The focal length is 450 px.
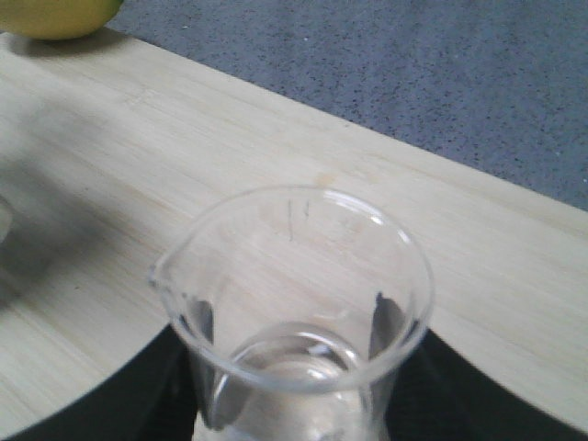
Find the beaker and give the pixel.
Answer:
(294,304)

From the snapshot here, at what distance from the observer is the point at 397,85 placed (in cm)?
29.1

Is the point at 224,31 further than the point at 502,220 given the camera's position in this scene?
Yes

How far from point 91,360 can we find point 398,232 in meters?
0.116

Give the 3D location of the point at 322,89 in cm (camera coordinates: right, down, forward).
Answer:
(1.6, -7.7, 28.8)

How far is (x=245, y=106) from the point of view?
240 mm

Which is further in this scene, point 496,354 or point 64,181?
point 64,181

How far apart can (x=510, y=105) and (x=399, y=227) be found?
149 millimetres

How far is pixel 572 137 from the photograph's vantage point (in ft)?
0.837

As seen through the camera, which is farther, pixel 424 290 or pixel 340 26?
pixel 340 26

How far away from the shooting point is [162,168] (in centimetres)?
20.5

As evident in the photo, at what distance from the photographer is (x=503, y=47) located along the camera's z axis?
329 millimetres

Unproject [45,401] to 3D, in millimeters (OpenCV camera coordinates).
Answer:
(-73, 55, 132)

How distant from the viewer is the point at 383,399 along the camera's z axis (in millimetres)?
110

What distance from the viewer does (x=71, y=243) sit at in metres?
0.173

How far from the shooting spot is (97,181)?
7.79 inches

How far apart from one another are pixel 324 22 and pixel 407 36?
0.214 ft
